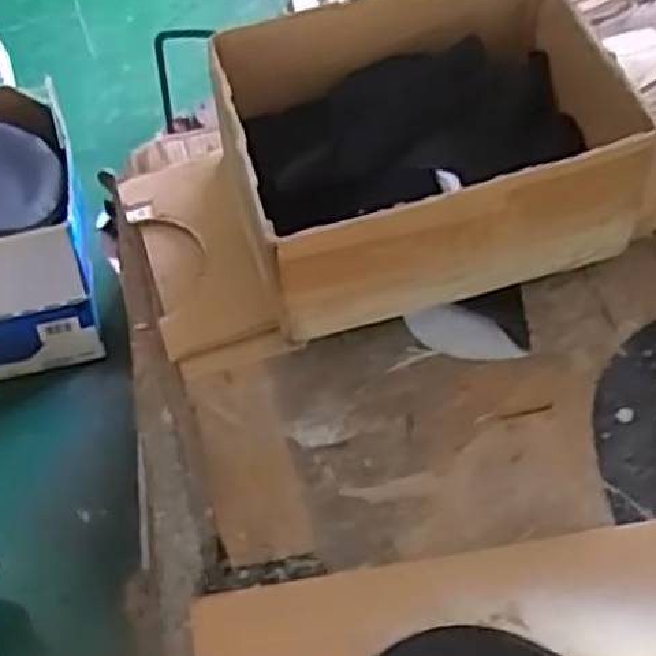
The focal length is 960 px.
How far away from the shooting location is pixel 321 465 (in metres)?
0.808

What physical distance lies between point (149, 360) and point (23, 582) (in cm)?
85.4

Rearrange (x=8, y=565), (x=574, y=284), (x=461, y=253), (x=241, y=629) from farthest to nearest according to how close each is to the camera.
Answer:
(x=8, y=565) > (x=574, y=284) > (x=461, y=253) > (x=241, y=629)

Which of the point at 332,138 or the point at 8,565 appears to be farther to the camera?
the point at 8,565

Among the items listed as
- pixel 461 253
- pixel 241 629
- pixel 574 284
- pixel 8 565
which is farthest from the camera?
pixel 8 565

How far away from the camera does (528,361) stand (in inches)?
34.02

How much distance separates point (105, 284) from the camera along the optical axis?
1.804 metres

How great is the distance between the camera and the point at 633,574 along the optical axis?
0.743 meters

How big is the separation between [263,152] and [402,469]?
331mm

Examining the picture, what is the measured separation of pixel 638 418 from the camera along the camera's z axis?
0.825 meters

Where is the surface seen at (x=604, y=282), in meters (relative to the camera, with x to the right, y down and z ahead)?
(0.250, -0.040, 0.912)

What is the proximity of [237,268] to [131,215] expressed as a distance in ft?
0.496

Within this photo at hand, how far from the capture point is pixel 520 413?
2.731ft

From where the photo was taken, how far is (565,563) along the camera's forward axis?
0.746 meters

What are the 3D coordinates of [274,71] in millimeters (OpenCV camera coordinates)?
(-56, -258, 1002)

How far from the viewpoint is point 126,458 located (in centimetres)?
167.9

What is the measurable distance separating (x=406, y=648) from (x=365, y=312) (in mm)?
293

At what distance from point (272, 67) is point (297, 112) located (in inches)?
2.94

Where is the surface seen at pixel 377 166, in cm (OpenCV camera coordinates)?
(4.3, -14.3, 88.1)

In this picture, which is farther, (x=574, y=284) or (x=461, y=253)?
(x=574, y=284)

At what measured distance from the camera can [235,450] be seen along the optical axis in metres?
0.837

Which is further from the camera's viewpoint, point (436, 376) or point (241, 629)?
point (436, 376)

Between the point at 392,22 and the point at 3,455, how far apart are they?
1156mm
